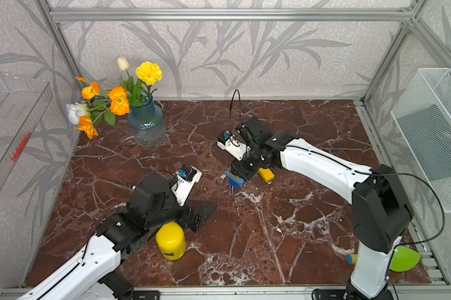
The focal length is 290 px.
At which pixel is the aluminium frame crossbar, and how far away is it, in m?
(381, 15), 0.954 m
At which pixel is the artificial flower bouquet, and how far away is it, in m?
(134, 91), 0.888 m
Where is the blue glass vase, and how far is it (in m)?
(148, 126), 0.993 m
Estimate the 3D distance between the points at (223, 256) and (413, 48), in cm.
92.9
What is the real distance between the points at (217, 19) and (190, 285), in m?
0.83
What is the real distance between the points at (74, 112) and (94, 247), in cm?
41.8
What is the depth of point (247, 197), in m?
0.95
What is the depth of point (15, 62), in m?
0.84
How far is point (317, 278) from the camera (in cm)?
80.0
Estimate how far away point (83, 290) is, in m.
0.50
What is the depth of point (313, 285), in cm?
80.2
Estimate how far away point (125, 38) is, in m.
1.05
